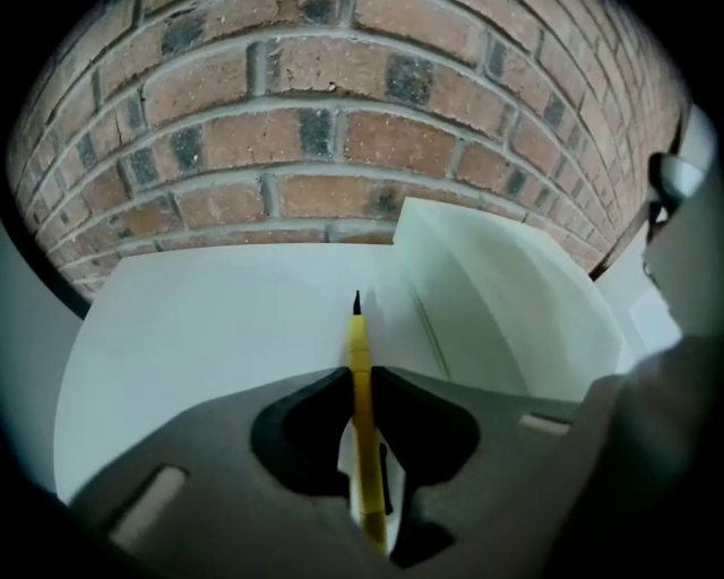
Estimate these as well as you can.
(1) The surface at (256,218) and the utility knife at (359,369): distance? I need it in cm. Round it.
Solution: 17 centimeters
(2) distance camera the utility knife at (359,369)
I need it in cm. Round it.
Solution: 10 centimeters
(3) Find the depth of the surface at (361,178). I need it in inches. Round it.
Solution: 6 inches
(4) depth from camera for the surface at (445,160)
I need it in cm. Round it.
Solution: 14 centimeters
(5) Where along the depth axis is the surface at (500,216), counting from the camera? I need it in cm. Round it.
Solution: 20 centimeters
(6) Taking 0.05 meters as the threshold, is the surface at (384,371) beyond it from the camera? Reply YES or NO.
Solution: YES
